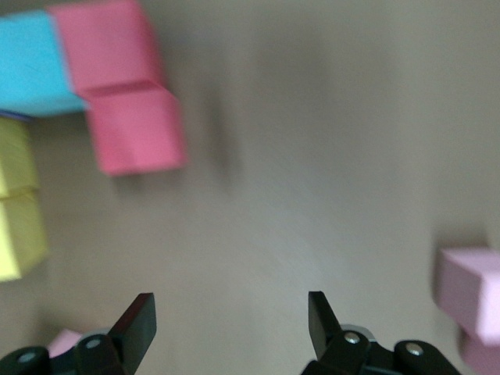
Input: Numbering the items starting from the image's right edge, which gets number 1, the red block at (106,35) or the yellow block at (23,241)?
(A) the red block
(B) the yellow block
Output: A
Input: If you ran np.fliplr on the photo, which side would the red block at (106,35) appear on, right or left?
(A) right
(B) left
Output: A
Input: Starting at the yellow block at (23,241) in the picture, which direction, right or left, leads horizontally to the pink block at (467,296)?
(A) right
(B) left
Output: A
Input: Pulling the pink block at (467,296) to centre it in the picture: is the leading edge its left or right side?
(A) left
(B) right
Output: A
